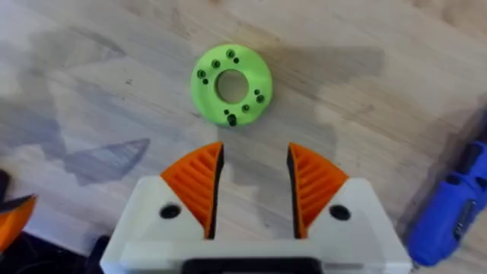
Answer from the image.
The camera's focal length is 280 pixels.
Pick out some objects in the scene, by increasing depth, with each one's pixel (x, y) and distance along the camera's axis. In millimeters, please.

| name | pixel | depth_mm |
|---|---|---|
| green ring | [205, 73] | 309 |
| blue power tool | [456, 201] | 314 |

